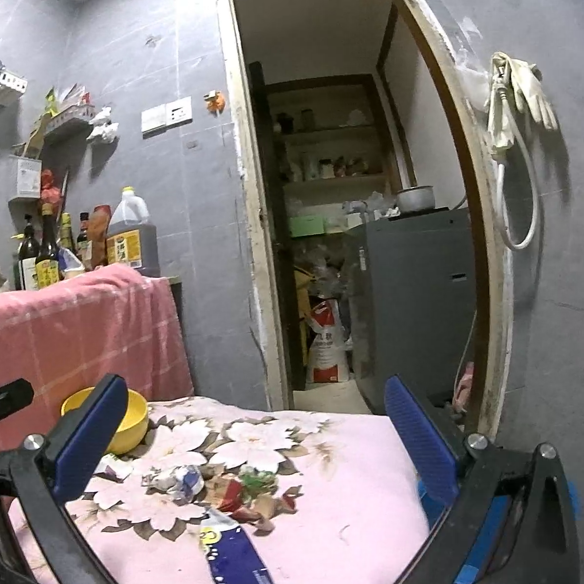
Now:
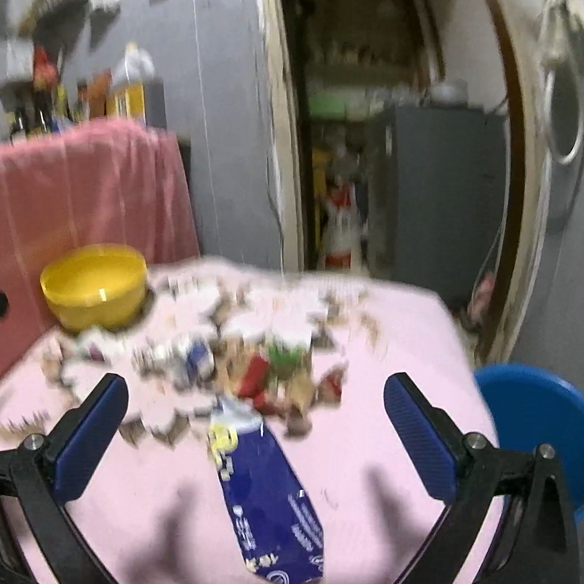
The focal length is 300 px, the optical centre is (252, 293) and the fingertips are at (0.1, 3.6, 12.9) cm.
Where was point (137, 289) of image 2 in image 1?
[140, 422]
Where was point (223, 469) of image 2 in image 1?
[210, 553]
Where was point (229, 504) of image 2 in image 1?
[213, 575]
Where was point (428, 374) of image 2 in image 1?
[368, 487]
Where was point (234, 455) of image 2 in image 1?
[218, 545]
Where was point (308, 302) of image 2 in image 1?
[277, 436]
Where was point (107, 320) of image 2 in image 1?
[117, 449]
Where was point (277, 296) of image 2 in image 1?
[253, 432]
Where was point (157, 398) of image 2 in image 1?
[161, 507]
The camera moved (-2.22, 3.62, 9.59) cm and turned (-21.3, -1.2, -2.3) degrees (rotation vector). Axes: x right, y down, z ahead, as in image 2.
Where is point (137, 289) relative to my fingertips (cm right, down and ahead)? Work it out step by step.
Same point in image 1: (140, 422)
Lens distortion: too large to triangulate
Depth by eye ≈ 32.8 cm
Right of the camera ≈ -13.2 cm
Down from the camera ≈ -0.5 cm
From the fingertips = (right, down, depth) - fingertips = (-13.2, -0.5, 32.8) - (0.1, 3.6, 12.9) = (-13.3, -4.1, 19.9) cm
Is that point where the fingertips would close? no
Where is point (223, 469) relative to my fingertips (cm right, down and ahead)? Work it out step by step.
Same point in image 1: (210, 553)
Lens distortion: too large to triangulate
Depth by eye ≈ 16.1 cm
Right of the camera ≈ -1.8 cm
Down from the camera ≈ 10.8 cm
From the fingertips = (right, down, depth) - fingertips = (-1.8, 10.8, 16.1) - (0.1, 3.6, 12.9) = (-1.9, 7.2, 3.2) cm
Is that point where the fingertips would close? no
